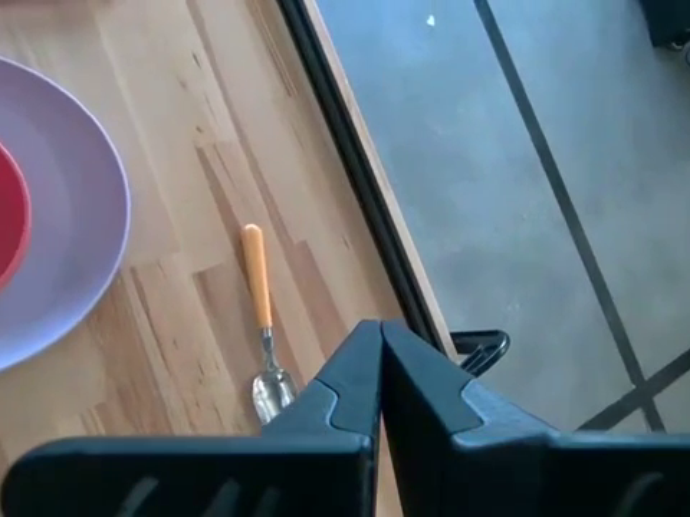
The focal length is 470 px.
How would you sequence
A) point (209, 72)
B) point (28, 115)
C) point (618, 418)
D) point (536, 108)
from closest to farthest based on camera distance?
point (28, 115)
point (209, 72)
point (618, 418)
point (536, 108)

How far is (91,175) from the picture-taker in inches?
15.02

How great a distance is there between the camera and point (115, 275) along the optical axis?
393 mm

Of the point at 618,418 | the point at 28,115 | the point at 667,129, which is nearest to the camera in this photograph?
the point at 28,115

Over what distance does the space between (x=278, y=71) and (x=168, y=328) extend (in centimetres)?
28.5

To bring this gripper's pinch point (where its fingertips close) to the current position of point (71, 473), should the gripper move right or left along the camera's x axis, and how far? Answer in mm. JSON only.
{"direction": "left", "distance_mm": 30}

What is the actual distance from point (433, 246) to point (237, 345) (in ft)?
3.962

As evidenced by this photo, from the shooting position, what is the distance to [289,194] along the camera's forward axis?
1.535ft

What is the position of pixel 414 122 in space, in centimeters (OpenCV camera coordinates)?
(24.2, -47.4, 162.7)

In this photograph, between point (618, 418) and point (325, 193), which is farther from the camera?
point (618, 418)

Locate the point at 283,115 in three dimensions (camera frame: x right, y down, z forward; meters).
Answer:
(-0.064, -0.148, 0.482)

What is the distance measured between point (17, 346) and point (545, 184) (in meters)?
1.844

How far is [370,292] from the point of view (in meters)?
0.483

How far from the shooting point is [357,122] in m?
0.500

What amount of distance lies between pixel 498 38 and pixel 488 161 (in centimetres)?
55.8

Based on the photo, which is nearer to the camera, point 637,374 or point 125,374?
point 125,374

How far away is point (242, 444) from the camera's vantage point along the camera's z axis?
0.036 metres

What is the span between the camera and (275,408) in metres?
0.418

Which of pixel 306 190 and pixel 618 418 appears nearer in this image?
pixel 306 190

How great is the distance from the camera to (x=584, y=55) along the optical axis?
207.4 centimetres

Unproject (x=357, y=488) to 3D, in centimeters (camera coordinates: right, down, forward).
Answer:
(0.1, 1.8, 3.7)

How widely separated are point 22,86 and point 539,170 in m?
1.799

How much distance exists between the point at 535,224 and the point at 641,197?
658mm

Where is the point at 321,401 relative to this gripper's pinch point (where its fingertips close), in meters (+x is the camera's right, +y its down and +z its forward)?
(-0.012, 0.002, -0.042)

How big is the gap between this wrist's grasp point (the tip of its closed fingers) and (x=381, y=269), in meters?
0.385

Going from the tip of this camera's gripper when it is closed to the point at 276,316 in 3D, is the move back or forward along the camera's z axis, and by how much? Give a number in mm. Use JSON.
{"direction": "forward", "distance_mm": 332}

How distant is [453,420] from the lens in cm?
6.3
